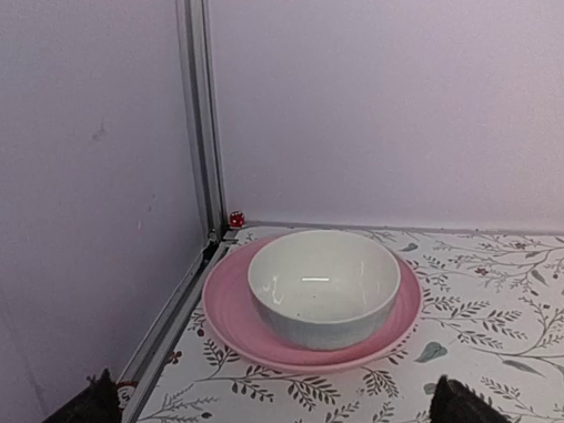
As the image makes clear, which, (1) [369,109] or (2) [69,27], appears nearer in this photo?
(2) [69,27]

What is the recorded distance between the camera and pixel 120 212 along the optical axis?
1.064 ft

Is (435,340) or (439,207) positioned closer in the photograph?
(435,340)

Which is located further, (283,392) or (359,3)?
(359,3)

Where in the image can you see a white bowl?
(321, 286)

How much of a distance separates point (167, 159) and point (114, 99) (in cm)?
11.7

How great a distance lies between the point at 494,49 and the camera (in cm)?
38.2

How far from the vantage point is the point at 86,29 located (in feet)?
0.816

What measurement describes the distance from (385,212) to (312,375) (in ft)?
0.944

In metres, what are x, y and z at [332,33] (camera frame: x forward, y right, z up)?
(0.412, 0.060, 0.210)

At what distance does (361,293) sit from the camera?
31.0cm

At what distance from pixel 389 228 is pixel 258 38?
305 mm

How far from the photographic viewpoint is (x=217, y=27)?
42.8 cm

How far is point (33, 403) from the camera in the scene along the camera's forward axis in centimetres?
20.5

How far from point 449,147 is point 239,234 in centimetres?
29.2

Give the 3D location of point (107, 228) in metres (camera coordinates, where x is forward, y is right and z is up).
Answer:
(0.305, -0.152, -0.014)

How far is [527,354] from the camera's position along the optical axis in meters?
0.264

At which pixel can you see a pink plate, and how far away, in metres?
[244,319], 0.310 metres

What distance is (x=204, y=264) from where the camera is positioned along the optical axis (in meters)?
0.476
